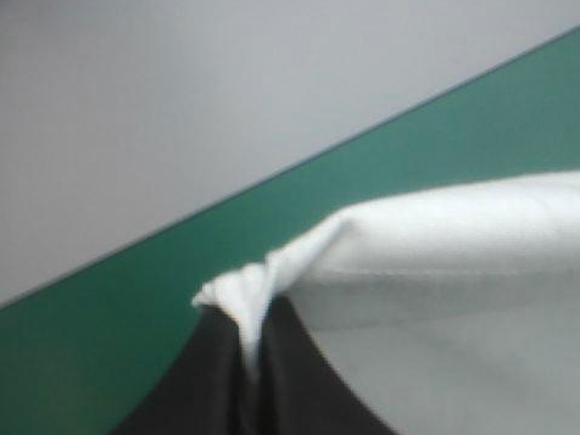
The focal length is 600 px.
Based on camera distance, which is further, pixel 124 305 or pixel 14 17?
pixel 14 17

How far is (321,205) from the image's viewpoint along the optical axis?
1.371 ft

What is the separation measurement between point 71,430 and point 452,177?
291 millimetres

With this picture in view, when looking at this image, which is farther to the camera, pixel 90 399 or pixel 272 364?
pixel 90 399

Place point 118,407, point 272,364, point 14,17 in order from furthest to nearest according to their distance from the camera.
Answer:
point 14,17 > point 118,407 > point 272,364

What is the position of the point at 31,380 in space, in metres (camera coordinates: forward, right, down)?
(0.401, -0.173, 0.109)

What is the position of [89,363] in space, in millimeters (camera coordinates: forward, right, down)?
(397, -132, 96)

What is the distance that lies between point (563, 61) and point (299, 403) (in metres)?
0.42

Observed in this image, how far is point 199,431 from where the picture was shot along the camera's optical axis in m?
0.07

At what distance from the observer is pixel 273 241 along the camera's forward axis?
411mm

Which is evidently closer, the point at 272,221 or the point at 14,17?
the point at 272,221

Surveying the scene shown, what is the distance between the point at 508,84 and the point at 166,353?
0.983 ft

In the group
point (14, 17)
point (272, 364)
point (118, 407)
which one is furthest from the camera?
point (14, 17)

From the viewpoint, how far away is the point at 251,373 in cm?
10.7

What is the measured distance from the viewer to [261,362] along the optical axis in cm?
10.3

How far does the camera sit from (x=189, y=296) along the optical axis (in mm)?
405

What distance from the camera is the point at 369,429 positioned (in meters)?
0.08

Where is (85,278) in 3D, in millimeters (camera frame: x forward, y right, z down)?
(434, -149, 44)

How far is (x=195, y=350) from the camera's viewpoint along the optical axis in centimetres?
9.4

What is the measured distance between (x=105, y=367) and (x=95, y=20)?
1635 mm

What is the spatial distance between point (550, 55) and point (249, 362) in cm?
41.2

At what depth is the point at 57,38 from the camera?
1.80 metres

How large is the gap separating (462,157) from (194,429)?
14.48 inches
